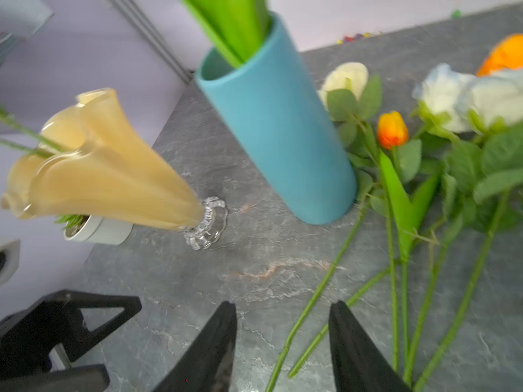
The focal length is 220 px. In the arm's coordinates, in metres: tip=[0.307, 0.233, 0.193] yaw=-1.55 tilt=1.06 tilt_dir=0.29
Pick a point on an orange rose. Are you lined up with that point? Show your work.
Orange rose: at (518, 51)
Where the gripper would land if it went straight down: (353, 326)
Offset right in the picture ≈ 0.218 m
Offset up in the picture ≈ 0.239 m
Picture right, in the arm's axes = (cos(yaw), sin(yaw)) = (cos(-1.55), sin(-1.55)) = (0.021, -1.000)
Picture up, in the arm's axes = (-sin(yaw), cos(yaw)) = (1.000, 0.021)
Move = offset right * picture right + offset up * picture up = 0.218 * (0.021, -1.000) + 0.239 * (1.000, 0.021) = (0.244, -0.213) m
Target = tip + move = (0.307, 0.233) + (0.244, -0.213) = (0.551, 0.020) m
Distance to move = sqrt(0.244^2 + (-0.213)^2) = 0.324 m
Lined up (within 0.02 m)? 0.324 >= 0.02, so no
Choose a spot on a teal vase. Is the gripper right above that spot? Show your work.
Teal vase: at (280, 142)
Where the gripper would land if it went straight down: (353, 326)
Offset right in the picture ≈ -0.012 m
Offset up in the picture ≈ 0.114 m
Picture right, in the arm's axes = (cos(yaw), sin(yaw)) = (cos(-1.55), sin(-1.55)) = (0.021, -1.000)
Picture up, in the arm's axes = (-sin(yaw), cos(yaw)) = (1.000, 0.021)
Move = offset right * picture right + offset up * picture up = -0.012 * (0.021, -1.000) + 0.114 * (1.000, 0.021) = (0.114, 0.014) m
Target = tip + move = (0.307, 0.233) + (0.114, 0.014) = (0.421, 0.247) m
Distance to move = sqrt(0.114^2 + 0.014^2) = 0.115 m
Lined up (within 0.02 m)? 0.115 >= 0.02, so no
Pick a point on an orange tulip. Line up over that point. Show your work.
Orange tulip: at (392, 131)
Where the gripper would land if it went straight down: (353, 326)
Offset right in the picture ≈ 0.083 m
Offset up in the picture ≈ 0.190 m
Picture right, in the arm's axes = (cos(yaw), sin(yaw)) = (cos(-1.55), sin(-1.55)) = (0.021, -1.000)
Picture up, in the arm's axes = (-sin(yaw), cos(yaw)) = (1.000, 0.021)
Move = offset right * picture right + offset up * picture up = 0.083 * (0.021, -1.000) + 0.190 * (1.000, 0.021) = (0.192, -0.079) m
Target = tip + move = (0.307, 0.233) + (0.192, -0.079) = (0.499, 0.154) m
Distance to move = sqrt(0.192^2 + (-0.079)^2) = 0.208 m
Lined up already (within 0.02 m)? 0.208 >= 0.02, so no
